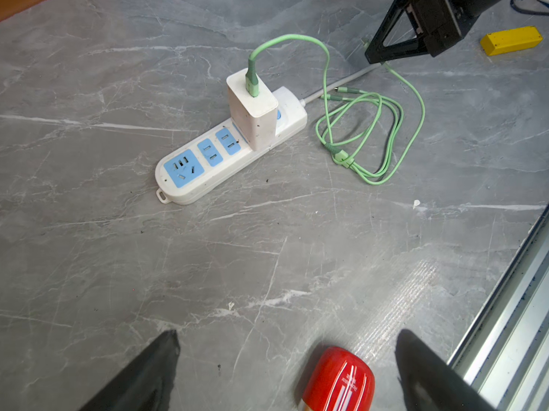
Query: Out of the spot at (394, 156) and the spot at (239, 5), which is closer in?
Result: the spot at (394, 156)
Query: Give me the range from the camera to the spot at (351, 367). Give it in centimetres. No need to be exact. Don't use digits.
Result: twenty-three centimetres
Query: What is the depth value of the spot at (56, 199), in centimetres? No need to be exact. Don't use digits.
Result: thirty centimetres
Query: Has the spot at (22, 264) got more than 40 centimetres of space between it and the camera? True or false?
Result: false
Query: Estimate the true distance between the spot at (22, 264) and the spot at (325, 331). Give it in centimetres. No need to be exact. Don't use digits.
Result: thirty-two centimetres
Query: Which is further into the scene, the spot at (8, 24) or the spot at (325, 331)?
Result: the spot at (8, 24)
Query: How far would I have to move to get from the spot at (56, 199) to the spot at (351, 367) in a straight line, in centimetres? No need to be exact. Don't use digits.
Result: thirty-six centimetres
